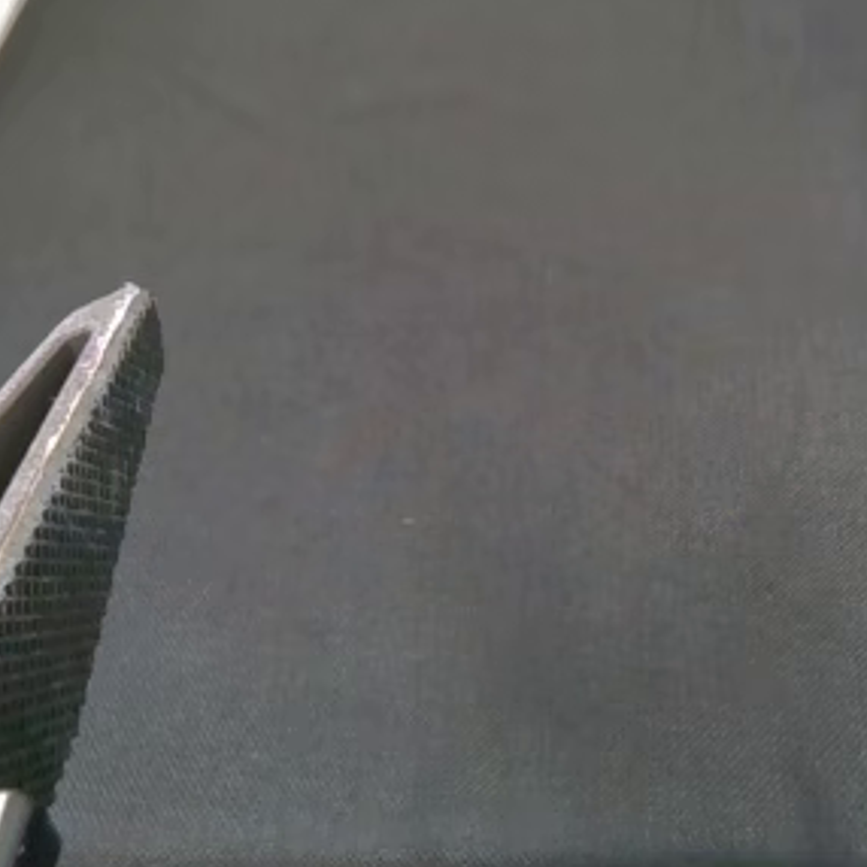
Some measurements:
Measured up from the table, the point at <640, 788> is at 0 inches.
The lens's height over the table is 12 inches.
